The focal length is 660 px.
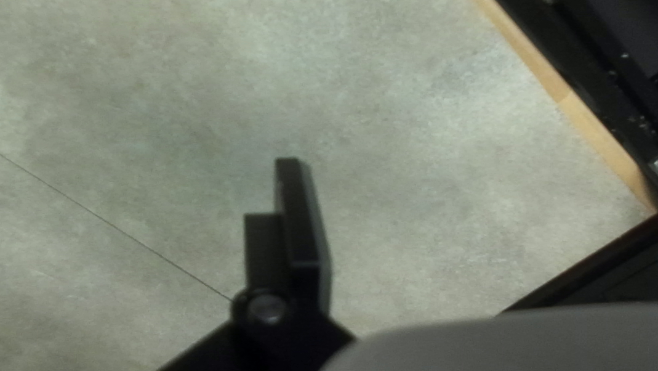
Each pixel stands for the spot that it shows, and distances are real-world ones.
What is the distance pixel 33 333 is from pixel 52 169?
0.100 metres

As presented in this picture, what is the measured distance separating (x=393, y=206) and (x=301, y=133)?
0.054 m

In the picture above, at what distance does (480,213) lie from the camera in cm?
29.1

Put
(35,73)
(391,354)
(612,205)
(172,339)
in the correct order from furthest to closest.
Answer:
(172,339) → (612,205) → (35,73) → (391,354)

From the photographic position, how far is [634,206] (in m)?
0.298

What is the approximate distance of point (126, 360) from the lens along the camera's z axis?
0.325 m

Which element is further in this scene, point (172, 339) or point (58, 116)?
point (172, 339)

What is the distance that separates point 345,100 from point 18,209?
141 mm

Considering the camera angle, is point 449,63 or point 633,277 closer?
point 449,63

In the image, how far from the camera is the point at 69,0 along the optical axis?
0.215m

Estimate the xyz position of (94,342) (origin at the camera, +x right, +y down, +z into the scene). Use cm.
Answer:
(-11.4, 7.7, 31.5)

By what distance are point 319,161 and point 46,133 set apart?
0.350 ft

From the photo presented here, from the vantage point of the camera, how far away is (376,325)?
1.066ft

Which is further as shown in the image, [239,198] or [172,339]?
[172,339]

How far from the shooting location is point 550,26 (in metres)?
0.249

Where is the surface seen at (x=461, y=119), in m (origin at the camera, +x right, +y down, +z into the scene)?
(0.050, -0.025, 0.262)

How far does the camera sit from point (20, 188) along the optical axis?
0.258 metres

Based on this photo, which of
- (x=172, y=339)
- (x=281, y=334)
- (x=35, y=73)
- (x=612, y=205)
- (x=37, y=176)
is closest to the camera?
(x=281, y=334)

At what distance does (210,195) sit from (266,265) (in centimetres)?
15.3

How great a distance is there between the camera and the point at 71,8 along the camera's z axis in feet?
0.711

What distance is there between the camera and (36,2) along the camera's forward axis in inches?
8.42

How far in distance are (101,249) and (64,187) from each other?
0.035 m

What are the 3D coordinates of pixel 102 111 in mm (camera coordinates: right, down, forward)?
(-85, -28, 241)
